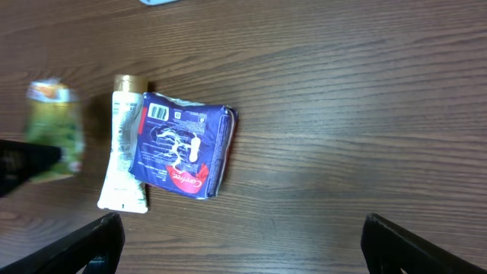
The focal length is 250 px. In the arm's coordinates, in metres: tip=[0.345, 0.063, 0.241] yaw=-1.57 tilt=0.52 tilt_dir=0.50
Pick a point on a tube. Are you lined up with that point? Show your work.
Tube: pixel (122, 196)
Where the gripper would land: (291, 166)
Error right in the picture ≈ -0.253 m
Error up in the picture ≈ -0.053 m
Picture right, in the arm's axes = (cos(yaw), sin(yaw)) = (cos(-1.57), sin(-1.57)) = (0.001, -1.000)
Picture up, in the arm's axes = (-sin(yaw), cos(yaw)) = (1.000, 0.001)
Move = error right × picture right + error up × picture up = -0.253 × (0.001, -1.000) + (-0.053) × (1.000, 0.001) = (-0.053, 0.253) m
Goal = tip + move = (0.345, 0.063) + (-0.053, 0.253) = (0.292, 0.316) m
Length of the move = √((-0.053)² + 0.253²) = 0.258 m
Lined up (within 0.02 m)? 0.258 ≥ 0.02, so no
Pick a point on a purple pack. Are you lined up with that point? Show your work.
Purple pack: pixel (186, 129)
Where the gripper would land: (291, 166)
Error right in the picture ≈ -0.129 m
Error up in the picture ≈ 0.050 m
Picture right, in the arm's axes = (cos(yaw), sin(yaw)) = (cos(-1.57), sin(-1.57)) = (0.001, -1.000)
Picture up, in the arm's axes = (-sin(yaw), cos(yaw)) = (1.000, 0.001)
Move = error right × picture right + error up × picture up = -0.129 × (0.001, -1.000) + 0.050 × (1.000, 0.001) = (0.050, 0.129) m
Goal = tip + move = (0.345, 0.063) + (0.050, 0.129) = (0.395, 0.192) m
Length of the move = √(0.050² + 0.129²) = 0.138 m
Lined up (within 0.02 m)? 0.138 ≥ 0.02, so no
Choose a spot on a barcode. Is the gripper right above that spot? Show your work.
Barcode: pixel (157, 113)
Where the gripper would land: (291, 166)
Error right in the picture ≈ -0.174 m
Error up in the picture ≈ 0.072 m
Picture right, in the arm's axes = (cos(yaw), sin(yaw)) = (cos(-1.57), sin(-1.57)) = (0.001, -1.000)
Picture up, in the arm's axes = (-sin(yaw), cos(yaw)) = (1.000, 0.001)
Move = error right × picture right + error up × picture up = -0.174 × (0.001, -1.000) + 0.072 × (1.000, 0.001) = (0.072, 0.174) m
Goal = tip + move = (0.345, 0.063) + (0.072, 0.174) = (0.417, 0.237) m
Length of the move = √(0.072² + 0.174²) = 0.188 m
Lined up (within 0.02 m)? 0.188 ≥ 0.02, so no
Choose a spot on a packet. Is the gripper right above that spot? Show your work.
Packet: pixel (55, 124)
Where the gripper would land: (291, 166)
Error right in the picture ≈ -0.307 m
Error up in the picture ≈ 0.055 m
Picture right, in the arm's axes = (cos(yaw), sin(yaw)) = (cos(-1.57), sin(-1.57)) = (0.001, -1.000)
Picture up, in the arm's axes = (-sin(yaw), cos(yaw)) = (1.000, 0.001)
Move = error right × picture right + error up × picture up = -0.307 × (0.001, -1.000) + 0.055 × (1.000, 0.001) = (0.055, 0.307) m
Goal = tip + move = (0.345, 0.063) + (0.055, 0.307) = (0.400, 0.370) m
Length of the move = √(0.055² + 0.307²) = 0.312 m
Lined up (within 0.02 m)? 0.312 ≥ 0.02, so no
